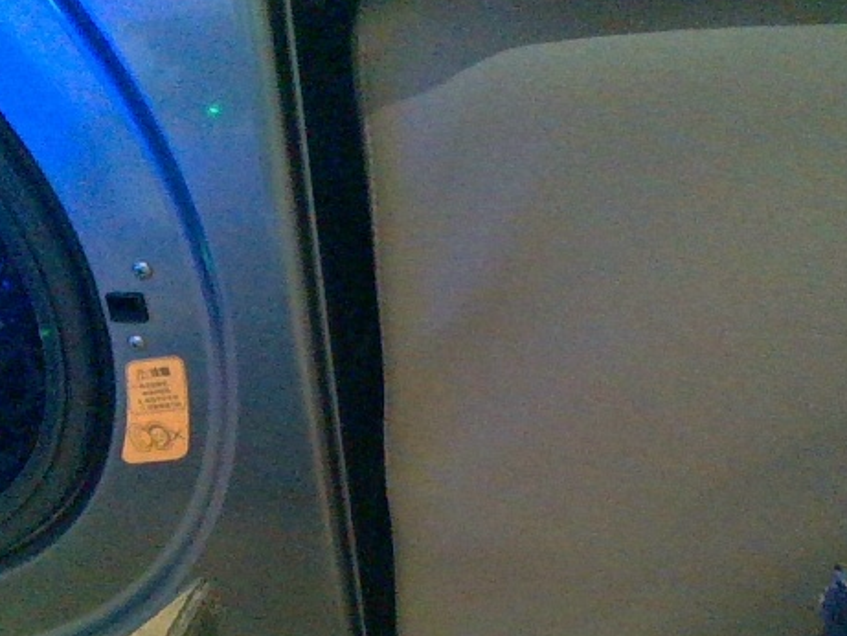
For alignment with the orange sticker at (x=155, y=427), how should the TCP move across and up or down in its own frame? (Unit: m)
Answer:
left 0.149 metres / down 0.109 metres
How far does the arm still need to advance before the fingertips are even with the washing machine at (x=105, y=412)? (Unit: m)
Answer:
~0.242 metres
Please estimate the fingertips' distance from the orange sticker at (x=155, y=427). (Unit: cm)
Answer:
~29.5 centimetres
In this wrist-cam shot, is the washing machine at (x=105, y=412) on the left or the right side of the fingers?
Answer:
left
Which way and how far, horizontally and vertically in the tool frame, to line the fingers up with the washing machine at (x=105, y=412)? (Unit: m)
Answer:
left 0.177 metres / down 0.107 metres
